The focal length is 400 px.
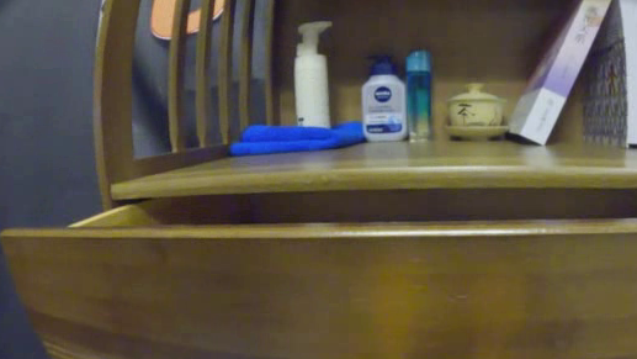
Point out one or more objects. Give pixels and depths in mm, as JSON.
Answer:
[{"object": "white pump bottle", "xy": [312, 77], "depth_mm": 517}, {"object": "bench", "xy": [452, 172], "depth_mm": 221}, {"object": "folded blue cloth", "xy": [296, 138], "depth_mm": 462}]

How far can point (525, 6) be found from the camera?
477 mm

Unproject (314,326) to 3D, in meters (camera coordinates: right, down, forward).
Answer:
(-0.004, 0.061, 0.138)

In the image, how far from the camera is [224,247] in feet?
0.48

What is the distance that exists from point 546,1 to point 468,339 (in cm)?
57.6

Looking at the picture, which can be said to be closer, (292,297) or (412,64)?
(292,297)

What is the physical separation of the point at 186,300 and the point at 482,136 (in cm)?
41.1

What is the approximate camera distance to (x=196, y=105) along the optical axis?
44.6 cm

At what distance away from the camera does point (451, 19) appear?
520 millimetres

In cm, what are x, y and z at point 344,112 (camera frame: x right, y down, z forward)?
(3.5, -11.5, 59.5)

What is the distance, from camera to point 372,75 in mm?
530

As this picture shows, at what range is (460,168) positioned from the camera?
221 millimetres

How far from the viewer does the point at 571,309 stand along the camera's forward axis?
0.10 metres

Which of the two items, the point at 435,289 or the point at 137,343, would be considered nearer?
the point at 435,289

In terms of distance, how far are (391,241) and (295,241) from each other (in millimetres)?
34

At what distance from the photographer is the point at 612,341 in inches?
3.92

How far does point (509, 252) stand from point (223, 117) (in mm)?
435
